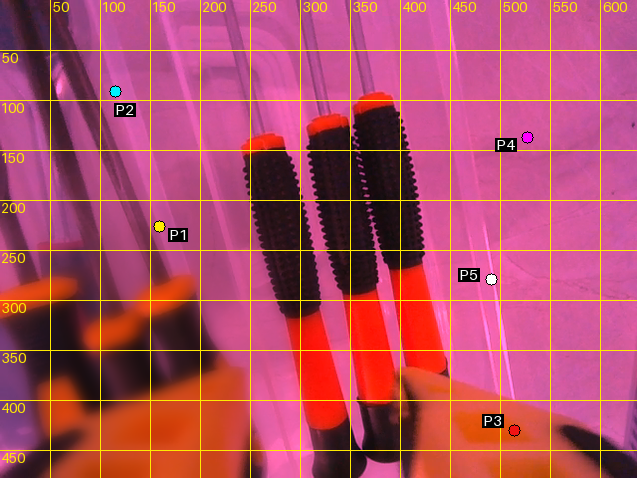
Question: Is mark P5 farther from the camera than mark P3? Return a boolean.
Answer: True

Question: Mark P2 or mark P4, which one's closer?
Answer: Mark P2.

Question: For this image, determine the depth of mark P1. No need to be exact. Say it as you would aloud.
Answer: Twenty centimetres.

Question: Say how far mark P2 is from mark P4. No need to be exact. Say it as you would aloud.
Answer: Twenty-four centimetres.

